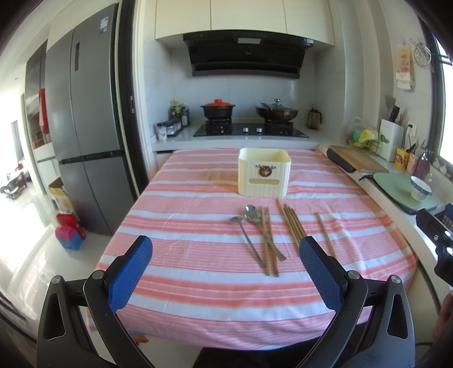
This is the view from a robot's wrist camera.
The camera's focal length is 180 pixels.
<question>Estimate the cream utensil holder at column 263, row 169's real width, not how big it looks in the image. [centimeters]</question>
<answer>15.7 cm</answer>
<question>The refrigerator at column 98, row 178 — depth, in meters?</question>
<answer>1.037 m</answer>
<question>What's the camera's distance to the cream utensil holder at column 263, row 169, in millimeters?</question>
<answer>507 mm</answer>
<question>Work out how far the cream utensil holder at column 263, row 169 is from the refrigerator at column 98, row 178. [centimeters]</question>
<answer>116.8 cm</answer>
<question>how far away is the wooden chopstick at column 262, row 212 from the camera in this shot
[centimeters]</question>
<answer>48.7 cm</answer>
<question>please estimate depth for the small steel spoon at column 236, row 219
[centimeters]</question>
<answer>46.8 cm</answer>
